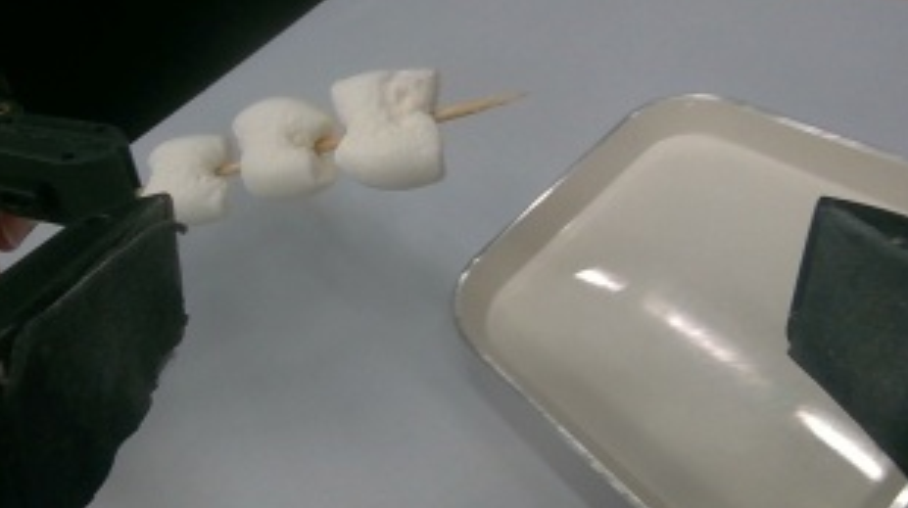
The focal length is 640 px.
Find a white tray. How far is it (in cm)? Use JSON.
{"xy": [624, 295], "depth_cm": 24.4}
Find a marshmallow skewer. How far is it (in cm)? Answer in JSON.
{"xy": [330, 142], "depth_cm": 14.0}
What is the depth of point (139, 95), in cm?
107.7
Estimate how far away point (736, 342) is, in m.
0.21
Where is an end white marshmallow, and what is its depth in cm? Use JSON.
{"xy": [183, 162], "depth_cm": 15.7}
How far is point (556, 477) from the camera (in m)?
0.21
